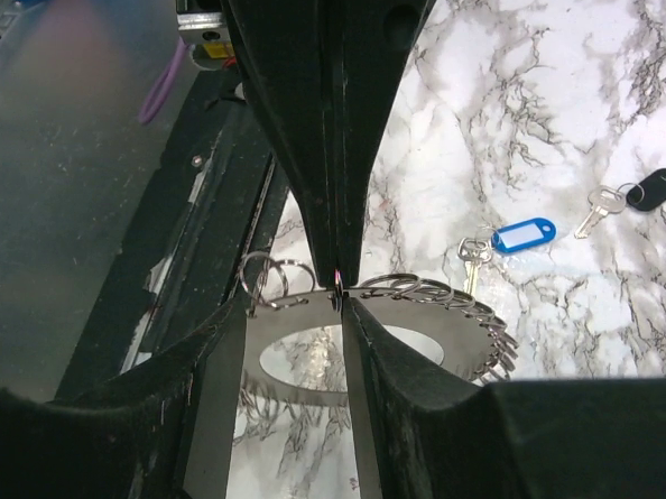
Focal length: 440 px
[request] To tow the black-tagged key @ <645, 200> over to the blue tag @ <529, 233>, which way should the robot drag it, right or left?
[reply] left
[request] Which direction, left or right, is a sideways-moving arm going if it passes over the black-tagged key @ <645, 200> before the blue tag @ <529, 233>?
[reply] left
